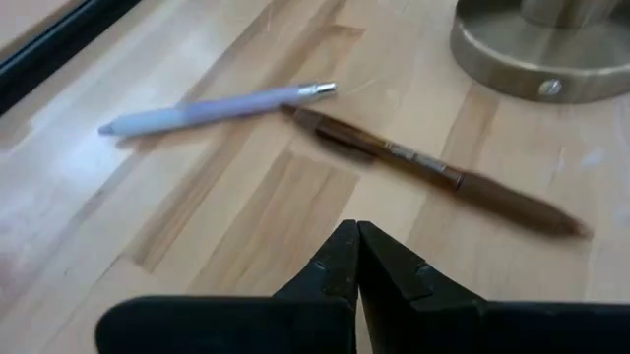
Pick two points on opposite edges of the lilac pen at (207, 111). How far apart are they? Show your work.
True size ~ 15.0 cm
Opposite edges: (98, 131), (336, 88)
Size in pixels = sqrt((336 - 98)**2 + (131 - 88)**2) = 242 px
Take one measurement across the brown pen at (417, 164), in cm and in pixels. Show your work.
True size ~ 14.7 cm
Opposite edges: (283, 108), (584, 234)
Size in pixels = sqrt((584 - 283)**2 + (234 - 108)**2) = 326 px
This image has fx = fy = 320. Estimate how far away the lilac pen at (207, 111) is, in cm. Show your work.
Depth = focal length * true size / size in pixels = 320 * 15.0 / 242 = 19.8 cm
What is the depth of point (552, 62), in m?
0.141
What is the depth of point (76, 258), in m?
0.161
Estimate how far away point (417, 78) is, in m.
0.174
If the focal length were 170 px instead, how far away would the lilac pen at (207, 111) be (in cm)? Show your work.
Depth = focal length * true size / size in pixels = 170 * 15.0 / 242 = 10.5 cm
